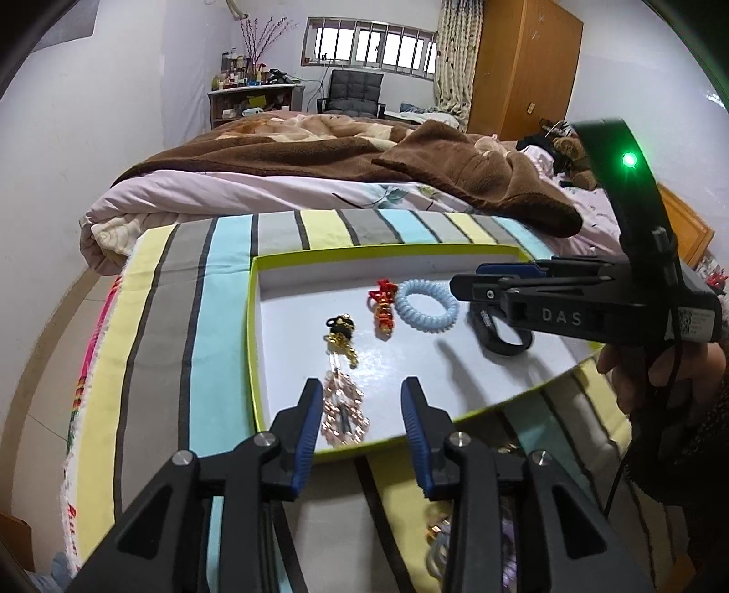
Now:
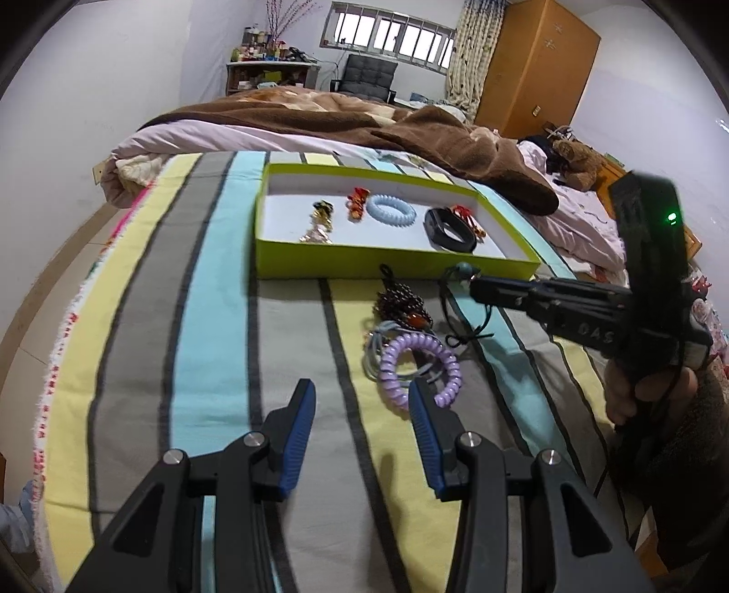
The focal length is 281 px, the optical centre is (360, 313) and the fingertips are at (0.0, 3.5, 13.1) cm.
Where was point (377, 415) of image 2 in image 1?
out of view
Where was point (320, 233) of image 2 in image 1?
[343, 376]
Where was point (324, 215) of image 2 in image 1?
[344, 342]
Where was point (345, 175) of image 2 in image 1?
[361, 258]
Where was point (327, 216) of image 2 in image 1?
[348, 342]
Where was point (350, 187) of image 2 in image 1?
[370, 275]
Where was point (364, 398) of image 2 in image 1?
out of view
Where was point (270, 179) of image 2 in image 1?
[261, 278]
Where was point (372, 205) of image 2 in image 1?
[402, 301]
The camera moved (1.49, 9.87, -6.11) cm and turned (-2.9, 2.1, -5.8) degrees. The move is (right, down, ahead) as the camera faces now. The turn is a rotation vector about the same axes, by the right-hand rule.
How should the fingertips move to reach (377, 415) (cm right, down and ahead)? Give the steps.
Match in image 1: out of view, so can't triangulate
Estimated depth ~ 14.7 cm
Right of the camera ~ 0.9 cm
Down from the camera ~ 5.6 cm
From the fingertips = (right, down, depth) - fingertips = (0.9, 5.6, 14.7) - (0.0, 3.5, 13.1) = (0.9, 2.1, 1.6) cm
Would closing now pinch that exact spot? no
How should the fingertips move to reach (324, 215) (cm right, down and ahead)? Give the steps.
Match in image 1: (344, 342)
Lens distortion: small
Corrected for the turn = (344, 342) rotated by (2.9, -2.1, 5.8) degrees = (332, 325)
Shift in y = 325 - 215 = 110 px
Pixels from centre = 325 - 313 = 12 px
Depth = (focal length * move down - pixels from centre * move ahead) / shift = (281 * 9.87 - 12 * (-6.11)) / 110 = (2773.47 - (-73.32)) / 110 = 2846.79 / 110 = 25.9 cm
Right of the camera ~ -3.5 cm
Down from the camera ~ -9.5 cm
From the fingertips = (right, down, depth) - fingertips = (-3.5, -9.5, 25.9) - (0.0, 3.5, 13.1) = (-3.5, -13.0, 12.8) cm
Would closing now pinch that exact spot? no
